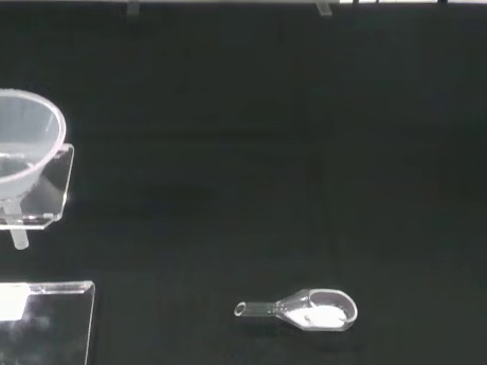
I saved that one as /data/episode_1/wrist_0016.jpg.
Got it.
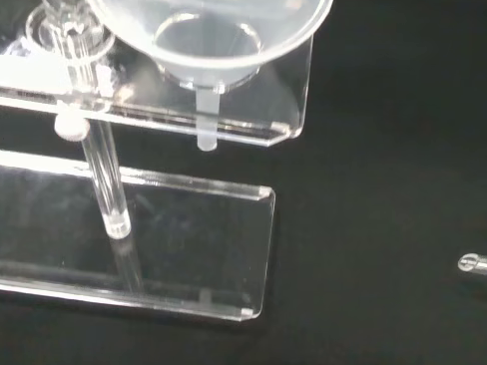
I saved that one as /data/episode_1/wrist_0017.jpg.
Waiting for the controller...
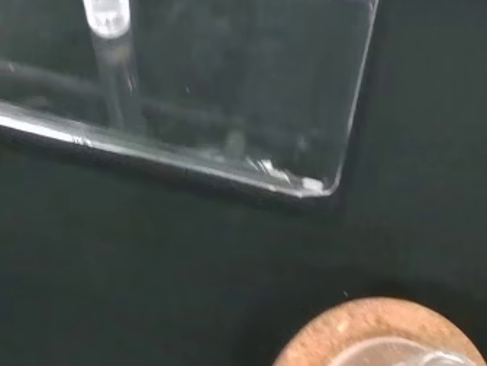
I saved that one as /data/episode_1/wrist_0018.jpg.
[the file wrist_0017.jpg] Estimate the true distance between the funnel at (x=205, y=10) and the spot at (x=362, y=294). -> 21.6 cm
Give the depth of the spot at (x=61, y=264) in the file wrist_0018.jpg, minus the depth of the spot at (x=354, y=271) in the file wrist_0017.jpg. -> -7.8 cm
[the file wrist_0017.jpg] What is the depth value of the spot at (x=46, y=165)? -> 42.3 cm
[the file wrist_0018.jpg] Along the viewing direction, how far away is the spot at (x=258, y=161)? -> 33.1 cm
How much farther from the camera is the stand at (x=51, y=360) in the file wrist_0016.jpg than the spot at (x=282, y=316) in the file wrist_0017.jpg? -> 15.2 cm
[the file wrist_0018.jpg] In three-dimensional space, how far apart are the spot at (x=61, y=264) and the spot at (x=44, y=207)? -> 2.2 cm
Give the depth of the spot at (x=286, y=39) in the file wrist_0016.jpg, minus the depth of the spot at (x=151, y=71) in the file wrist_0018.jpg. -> 59.4 cm
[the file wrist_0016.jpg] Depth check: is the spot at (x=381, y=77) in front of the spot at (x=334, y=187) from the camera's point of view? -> no
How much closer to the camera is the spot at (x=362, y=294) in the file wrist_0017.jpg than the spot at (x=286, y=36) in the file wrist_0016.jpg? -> 55.1 cm
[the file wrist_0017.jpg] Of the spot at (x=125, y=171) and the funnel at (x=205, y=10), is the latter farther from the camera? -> no
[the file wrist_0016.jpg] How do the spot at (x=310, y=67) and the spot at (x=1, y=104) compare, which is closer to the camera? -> the spot at (x=1, y=104)
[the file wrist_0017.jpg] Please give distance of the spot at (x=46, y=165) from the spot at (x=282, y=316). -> 19.2 cm
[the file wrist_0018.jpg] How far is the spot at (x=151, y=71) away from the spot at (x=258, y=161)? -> 5.3 cm
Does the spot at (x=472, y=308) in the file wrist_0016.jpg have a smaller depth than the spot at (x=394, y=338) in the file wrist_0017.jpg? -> no
